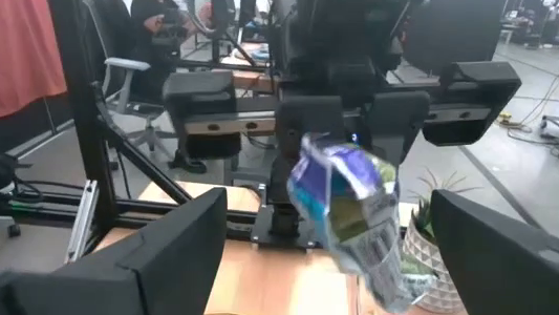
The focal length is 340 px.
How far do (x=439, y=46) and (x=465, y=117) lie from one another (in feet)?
17.293

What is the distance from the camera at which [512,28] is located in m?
4.580

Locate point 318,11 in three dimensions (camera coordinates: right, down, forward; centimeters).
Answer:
(1.9, -6.9, 15.9)

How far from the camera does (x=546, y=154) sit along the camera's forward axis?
132.45 inches

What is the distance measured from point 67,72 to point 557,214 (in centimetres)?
308.6

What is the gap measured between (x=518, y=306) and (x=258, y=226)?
0.640 meters

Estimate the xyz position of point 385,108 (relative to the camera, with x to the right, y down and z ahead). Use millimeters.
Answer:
(54, -25, 171)

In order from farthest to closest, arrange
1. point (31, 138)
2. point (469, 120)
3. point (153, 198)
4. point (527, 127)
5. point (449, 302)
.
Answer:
point (527, 127) > point (31, 138) > point (153, 198) > point (449, 302) > point (469, 120)

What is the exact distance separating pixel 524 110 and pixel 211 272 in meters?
5.297

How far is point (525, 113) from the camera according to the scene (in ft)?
13.626

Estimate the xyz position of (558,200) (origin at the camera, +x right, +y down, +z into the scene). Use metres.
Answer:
(2.237, 0.341, 2.586)

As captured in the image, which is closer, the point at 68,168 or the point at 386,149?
the point at 386,149

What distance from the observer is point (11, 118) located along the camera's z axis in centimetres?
268.8

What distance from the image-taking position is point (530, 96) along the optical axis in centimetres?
455.9

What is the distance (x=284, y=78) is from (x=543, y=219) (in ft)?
9.591

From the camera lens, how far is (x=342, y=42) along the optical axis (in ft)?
0.583

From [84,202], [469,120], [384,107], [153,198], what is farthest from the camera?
[153,198]

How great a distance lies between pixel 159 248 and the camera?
2.79 inches

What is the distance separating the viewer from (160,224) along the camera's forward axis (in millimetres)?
83

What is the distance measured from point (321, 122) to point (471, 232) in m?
0.097

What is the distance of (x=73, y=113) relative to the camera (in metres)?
0.606

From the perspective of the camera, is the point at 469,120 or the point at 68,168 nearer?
the point at 469,120

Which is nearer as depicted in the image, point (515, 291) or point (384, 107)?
point (515, 291)
